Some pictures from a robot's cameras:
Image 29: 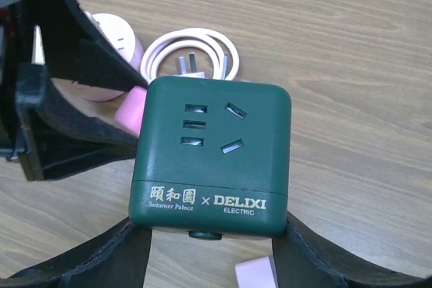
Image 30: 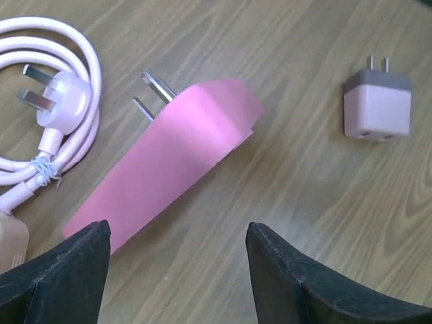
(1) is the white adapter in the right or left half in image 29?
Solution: left
